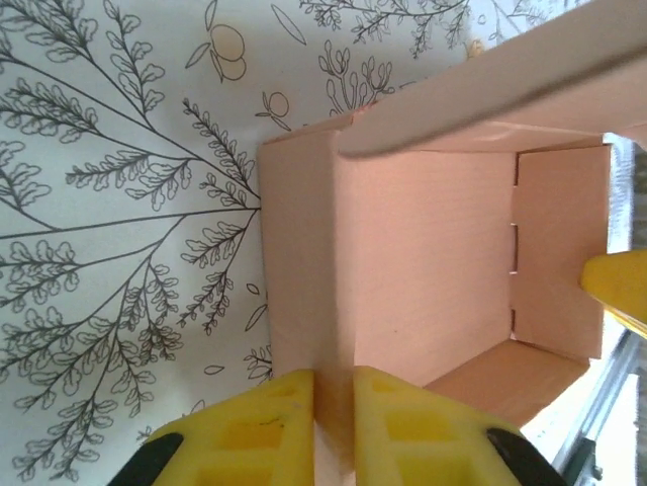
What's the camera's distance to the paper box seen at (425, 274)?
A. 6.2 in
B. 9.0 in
A.
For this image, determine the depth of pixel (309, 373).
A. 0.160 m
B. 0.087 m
B.
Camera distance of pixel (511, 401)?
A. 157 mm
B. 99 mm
A.
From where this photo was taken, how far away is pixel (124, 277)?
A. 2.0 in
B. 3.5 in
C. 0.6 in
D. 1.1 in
B.
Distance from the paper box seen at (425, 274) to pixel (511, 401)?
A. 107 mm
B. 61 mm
B.
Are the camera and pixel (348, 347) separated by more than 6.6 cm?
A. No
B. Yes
B.
